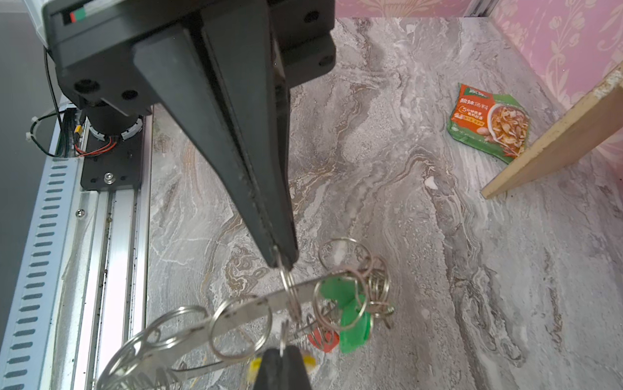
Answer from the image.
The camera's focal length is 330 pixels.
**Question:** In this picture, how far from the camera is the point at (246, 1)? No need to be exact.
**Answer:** 0.10 metres.

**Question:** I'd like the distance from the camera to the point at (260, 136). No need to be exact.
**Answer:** 0.10 metres.

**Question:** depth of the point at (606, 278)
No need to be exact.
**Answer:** 0.48 metres.

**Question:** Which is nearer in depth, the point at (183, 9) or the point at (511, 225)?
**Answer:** The point at (183, 9).

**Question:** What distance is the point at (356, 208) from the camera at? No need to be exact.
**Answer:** 0.45 metres.

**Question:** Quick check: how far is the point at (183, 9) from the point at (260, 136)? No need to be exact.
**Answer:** 0.04 metres.

